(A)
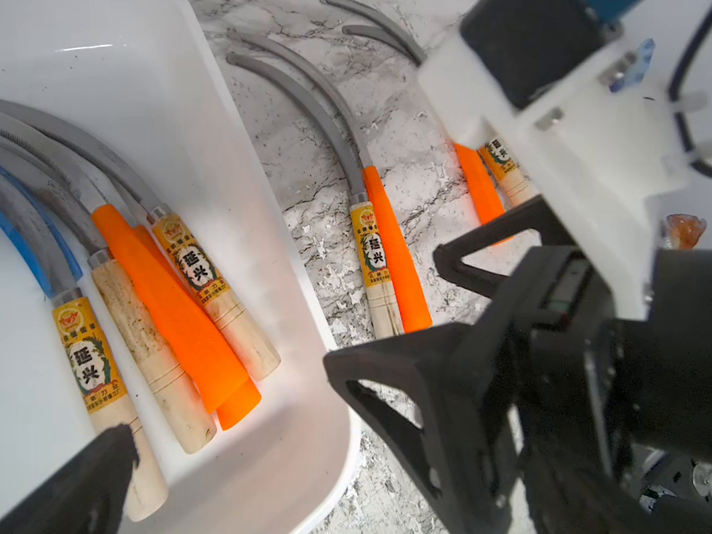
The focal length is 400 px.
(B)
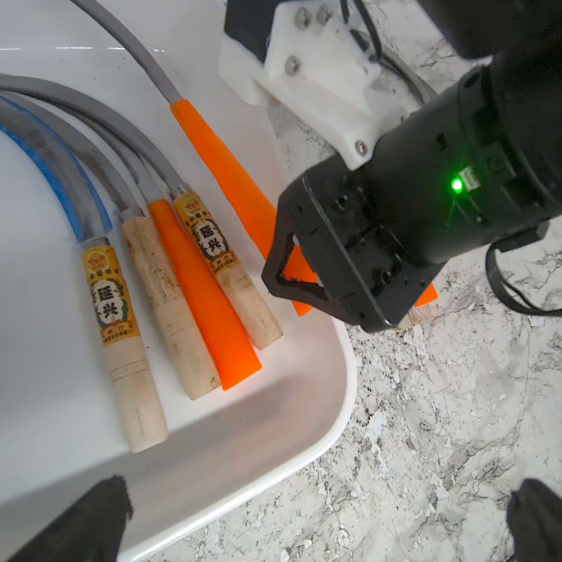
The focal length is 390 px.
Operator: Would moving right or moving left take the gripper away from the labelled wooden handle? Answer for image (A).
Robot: right
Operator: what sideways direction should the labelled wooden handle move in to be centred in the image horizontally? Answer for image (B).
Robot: right
